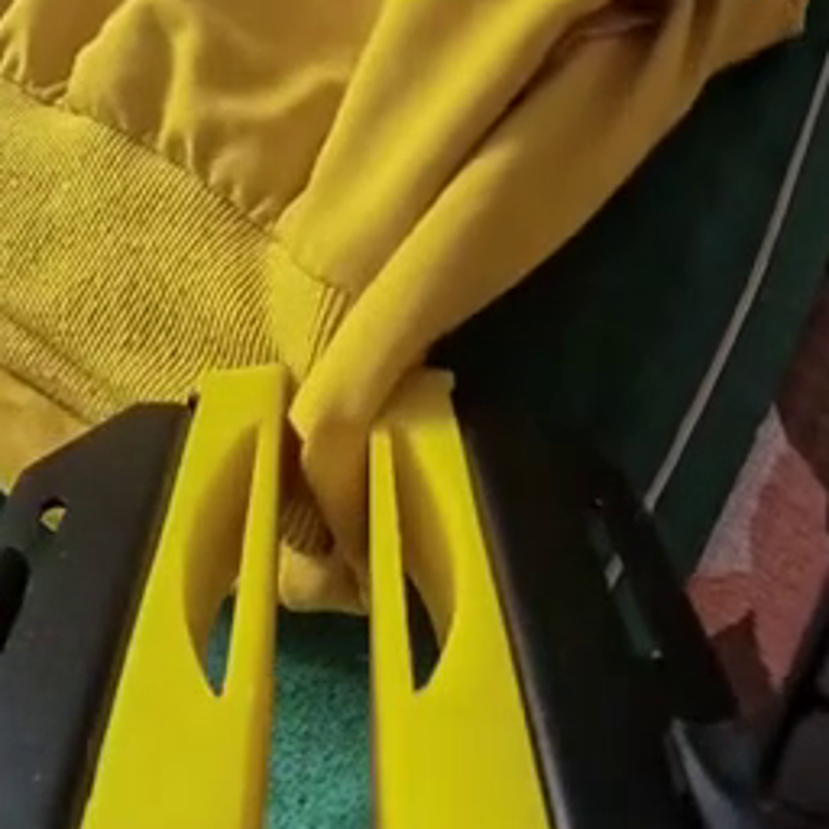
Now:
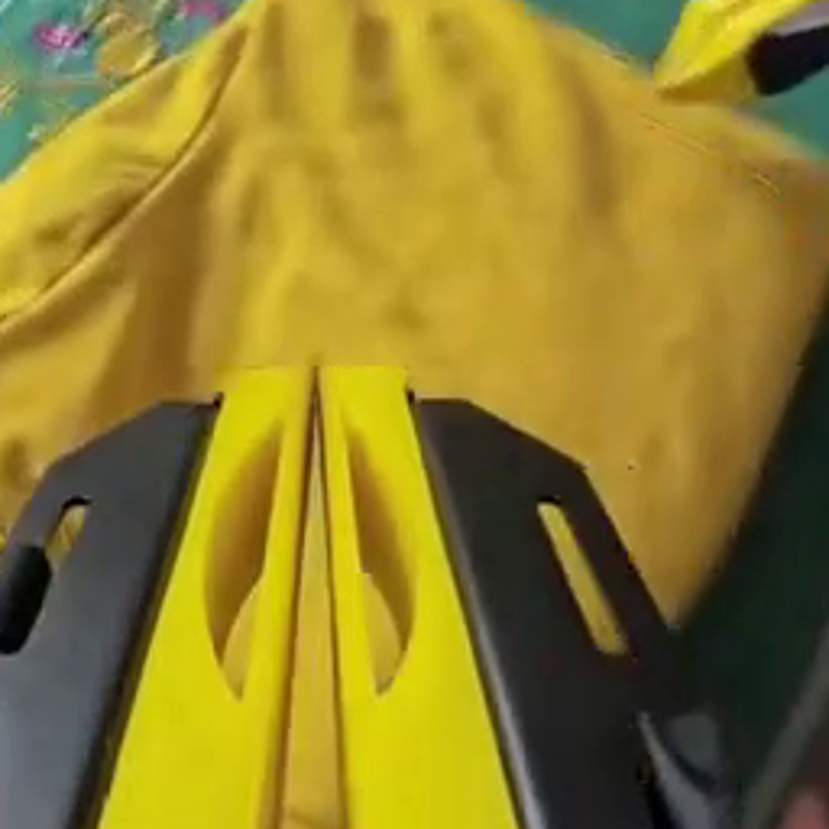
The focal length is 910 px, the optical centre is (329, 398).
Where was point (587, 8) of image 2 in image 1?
out of view
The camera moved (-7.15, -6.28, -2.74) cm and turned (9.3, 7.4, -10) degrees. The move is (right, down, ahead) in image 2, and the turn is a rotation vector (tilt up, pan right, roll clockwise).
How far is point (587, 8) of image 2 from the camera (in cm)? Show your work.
In image 1: out of view, so can't triangulate
Estimated depth ≈ 39.9 cm
